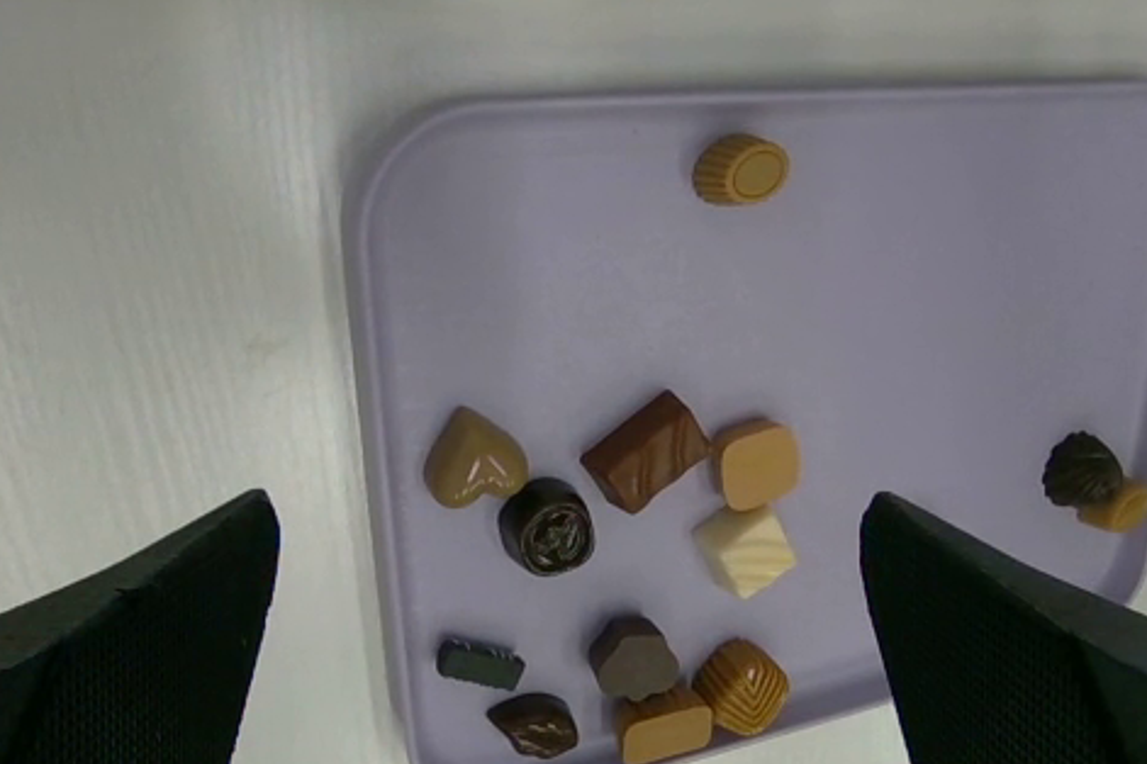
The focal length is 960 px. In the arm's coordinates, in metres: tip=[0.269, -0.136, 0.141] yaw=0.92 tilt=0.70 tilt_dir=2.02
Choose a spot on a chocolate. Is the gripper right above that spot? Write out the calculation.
Chocolate: pixel (661, 444)
Where the gripper would land: (408, 355)
Offset right in the picture ~ 0.071 m
Offset up in the picture ~ -0.030 m
Picture right, in the arm's axes = (cos(yaw), sin(yaw)) = (cos(0.92), sin(0.92)) = (0.606, 0.796)
Picture up, in the arm's axes = (-sin(yaw), cos(yaw)) = (-0.796, 0.606)
Move = offset right * picture right + offset up * picture up = 0.071 * (0.606, 0.796) + (-0.030) * (-0.796, 0.606) = (0.067, 0.038) m
Goal = tip + move = (0.269, -0.136) + (0.067, 0.038) = (0.336, -0.098) m
Length of the move = sqrt(0.067**2 + 0.038**2) = 0.077 m
Lined up (within 0.02 m)? 0.077 >= 0.02, so no
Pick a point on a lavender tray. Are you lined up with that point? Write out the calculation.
Lavender tray: pixel (963, 288)
Where the gripper would land: (408, 355)
Offset right in the picture ~ 0.190 m
Offset up in the picture ~ 0.009 m
Picture right, in the arm's axes = (cos(yaw), sin(yaw)) = (cos(0.92), sin(0.92)) = (0.606, 0.796)
Picture up, in the arm's axes = (-sin(yaw), cos(yaw)) = (-0.796, 0.606)
Move = offset right * picture right + offset up * picture up = 0.190 * (0.606, 0.796) + 0.009 * (-0.796, 0.606) = (0.108, 0.157) m
Goal = tip + move = (0.269, -0.136) + (0.108, 0.157) = (0.377, 0.021) m
Length of the move = sqrt(0.108**2 + 0.157**2) = 0.191 m
Lined up (within 0.02 m)? 0.191 >= 0.02, so no
